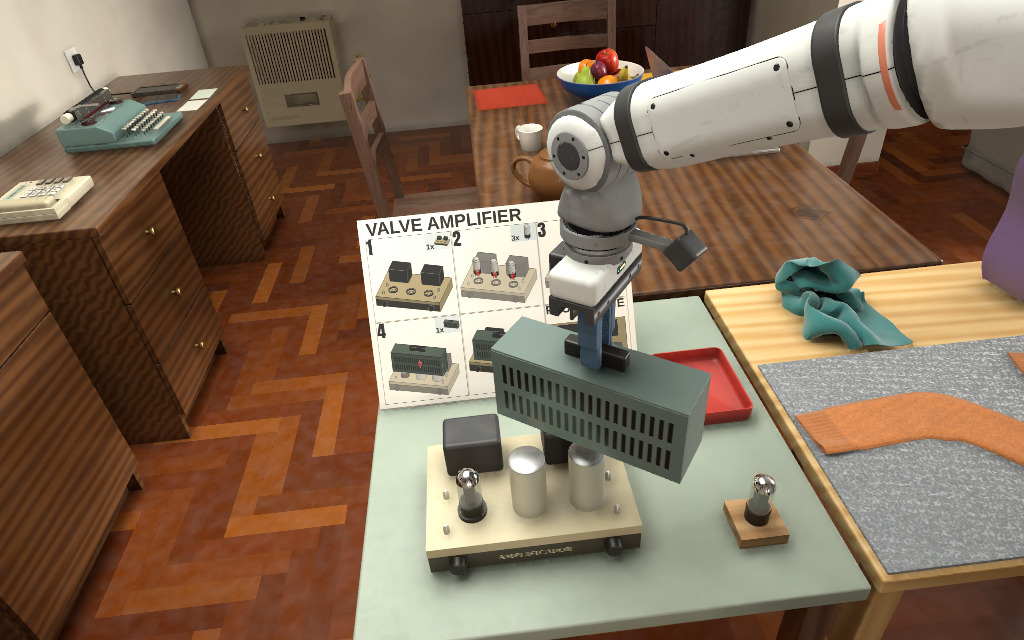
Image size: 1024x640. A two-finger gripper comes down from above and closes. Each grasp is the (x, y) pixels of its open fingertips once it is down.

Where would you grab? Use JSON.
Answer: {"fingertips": [[741, 497], [779, 492]]}

